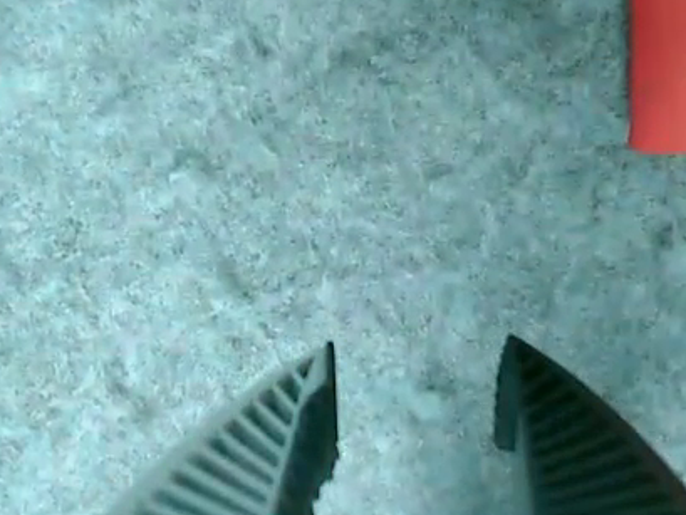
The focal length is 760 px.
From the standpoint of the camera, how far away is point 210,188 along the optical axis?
0.22 metres

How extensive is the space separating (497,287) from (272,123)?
0.264ft

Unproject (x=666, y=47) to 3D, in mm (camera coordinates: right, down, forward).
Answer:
(85, -55, 194)

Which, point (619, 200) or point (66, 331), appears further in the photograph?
point (66, 331)

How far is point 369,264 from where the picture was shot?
221 mm

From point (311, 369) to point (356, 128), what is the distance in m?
0.10

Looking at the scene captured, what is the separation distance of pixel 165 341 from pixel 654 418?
0.15 meters

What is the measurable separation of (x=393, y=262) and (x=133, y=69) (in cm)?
8.9

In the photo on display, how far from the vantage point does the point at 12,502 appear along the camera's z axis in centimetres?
25.7

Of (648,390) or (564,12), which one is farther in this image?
(648,390)

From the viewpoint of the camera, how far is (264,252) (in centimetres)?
22.2

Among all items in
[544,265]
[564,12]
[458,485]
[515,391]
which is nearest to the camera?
[515,391]

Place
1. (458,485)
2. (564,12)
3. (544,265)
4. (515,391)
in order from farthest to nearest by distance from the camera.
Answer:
(458,485), (544,265), (564,12), (515,391)

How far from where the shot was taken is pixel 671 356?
226 millimetres

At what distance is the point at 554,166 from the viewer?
209mm

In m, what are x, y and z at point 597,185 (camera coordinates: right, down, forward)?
(0.072, -0.020, 0.209)

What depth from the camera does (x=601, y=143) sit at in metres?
0.21

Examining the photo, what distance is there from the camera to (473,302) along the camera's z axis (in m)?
0.22

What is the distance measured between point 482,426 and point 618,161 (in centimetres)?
9.2

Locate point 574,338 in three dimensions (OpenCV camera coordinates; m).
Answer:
(0.070, 0.024, 0.226)

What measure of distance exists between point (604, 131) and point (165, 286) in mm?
133

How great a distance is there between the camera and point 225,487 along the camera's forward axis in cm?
9.6

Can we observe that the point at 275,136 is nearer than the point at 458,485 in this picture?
Yes
